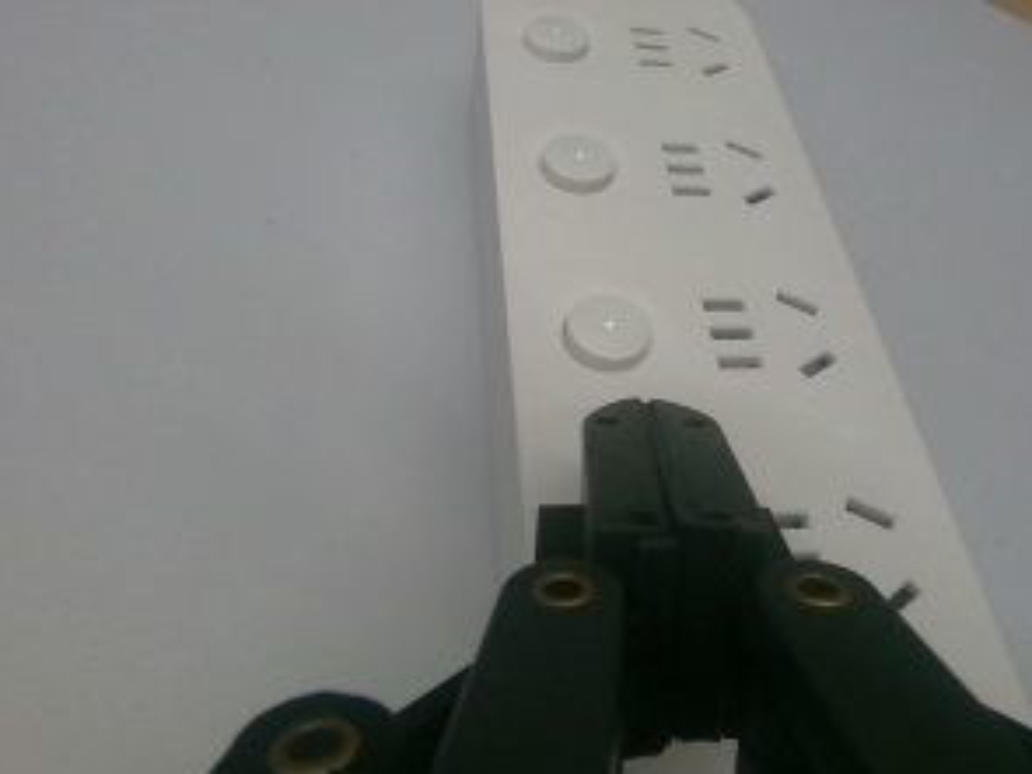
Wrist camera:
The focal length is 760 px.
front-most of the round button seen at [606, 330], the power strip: the round button
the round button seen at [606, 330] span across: 1.3 centimetres
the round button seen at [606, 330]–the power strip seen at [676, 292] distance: 2.7 centimetres
